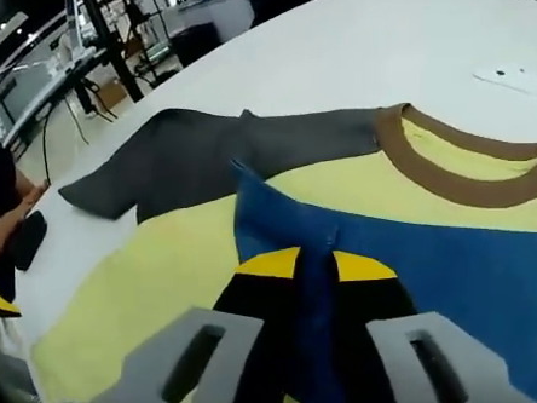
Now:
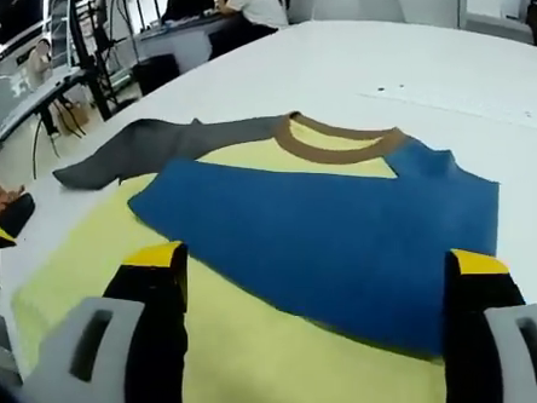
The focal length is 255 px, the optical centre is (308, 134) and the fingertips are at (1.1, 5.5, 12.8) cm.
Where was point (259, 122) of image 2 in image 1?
[349, 119]
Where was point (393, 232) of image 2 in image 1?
out of view
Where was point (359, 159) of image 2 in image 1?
[518, 199]
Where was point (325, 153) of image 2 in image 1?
[467, 184]
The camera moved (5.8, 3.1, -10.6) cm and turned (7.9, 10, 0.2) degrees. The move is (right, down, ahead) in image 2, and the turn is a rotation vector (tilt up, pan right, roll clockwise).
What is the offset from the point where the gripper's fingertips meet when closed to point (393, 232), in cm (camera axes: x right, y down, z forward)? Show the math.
In image 1: out of view, so can't triangulate
Depth by eye: about 15.8 cm
Right of the camera: about 5.8 cm
Down from the camera: about 6.7 cm
From the fingertips = (right, down, depth) - fingertips = (5.8, 6.7, 15.8) - (1.1, 5.5, 12.8) = (4.7, 1.2, 3.0) cm
Between the fingers? no
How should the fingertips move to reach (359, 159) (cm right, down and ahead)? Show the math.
In image 1: (518, 199)
Lens distortion: too large to triangulate
Depth by eye: about 23.0 cm
Right of the camera = (x - centre x) * depth / focal length = (359 - 308) * 23.0 / 255 = 4.6 cm
Down from the camera = (y - centre y) * depth / focal length = (159 - 134) * 23.0 / 255 = 2.3 cm
From the fingertips = (right, down, depth) - fingertips = (4.6, 2.3, 23.0) - (1.1, 5.5, 12.8) = (3.5, -3.2, 10.2) cm
Between the fingers? no
